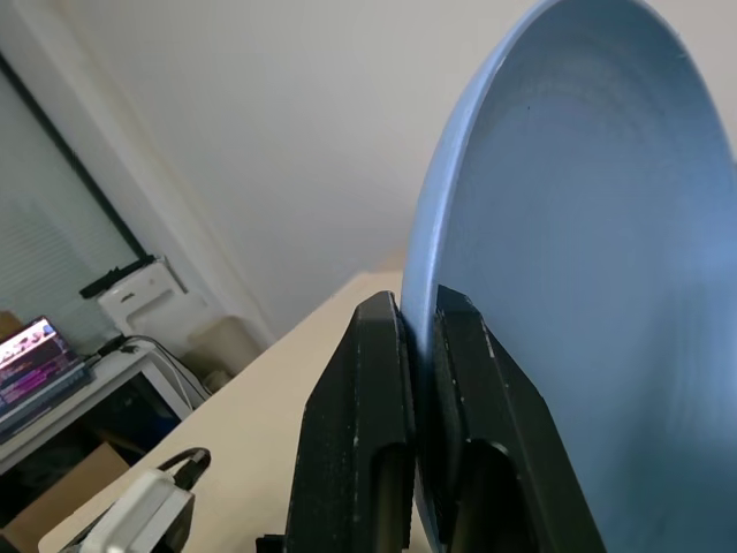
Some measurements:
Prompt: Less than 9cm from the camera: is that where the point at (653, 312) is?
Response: no

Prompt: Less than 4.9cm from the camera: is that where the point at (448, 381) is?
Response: no

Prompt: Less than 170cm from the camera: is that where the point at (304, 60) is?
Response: yes

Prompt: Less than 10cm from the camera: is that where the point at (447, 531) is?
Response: yes

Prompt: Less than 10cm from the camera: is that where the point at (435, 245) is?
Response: yes

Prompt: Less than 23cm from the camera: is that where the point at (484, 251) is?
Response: yes

